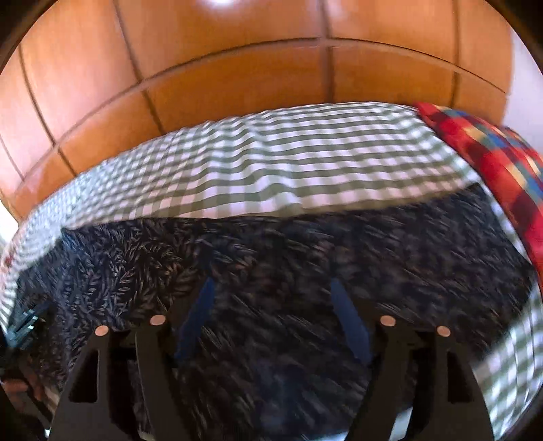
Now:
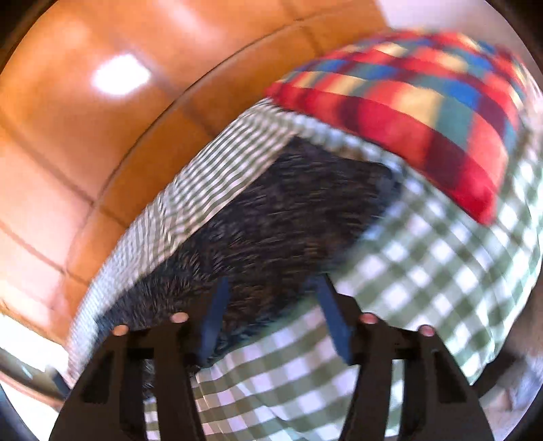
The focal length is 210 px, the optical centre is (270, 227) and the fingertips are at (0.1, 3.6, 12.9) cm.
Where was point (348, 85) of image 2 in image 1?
[521, 179]
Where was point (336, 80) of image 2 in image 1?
[510, 164]
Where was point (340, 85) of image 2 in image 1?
[515, 173]
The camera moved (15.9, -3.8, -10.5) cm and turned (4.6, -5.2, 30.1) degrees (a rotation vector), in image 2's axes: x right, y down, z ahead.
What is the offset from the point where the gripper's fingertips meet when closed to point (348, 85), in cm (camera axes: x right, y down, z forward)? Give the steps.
Same point in image 1: (521, 179)
Lens distortion: too large to triangulate
Estimated depth ≈ 20.0 cm
Right of the camera ≈ 9.5 cm
Down from the camera ≈ -17.5 cm
Offset = (right, down, depth) - fingertips = (9.5, -17.5, 20.0) - (0.1, 3.6, 12.9) = (9.4, -21.1, 7.1) cm
Is that point where the fingertips would close? no
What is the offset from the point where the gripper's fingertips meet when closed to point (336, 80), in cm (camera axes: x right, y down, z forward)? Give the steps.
Same point in image 1: (510, 164)
Lens distortion: too large to triangulate
Estimated depth ≈ 22.1 cm
Right of the camera ≈ 8.9 cm
Down from the camera ≈ -19.9 cm
Offset = (right, down, depth) - fingertips = (8.9, -19.9, 22.1) - (0.1, 3.6, 12.9) = (8.8, -23.5, 9.2) cm
Is that point where the fingertips would close? no
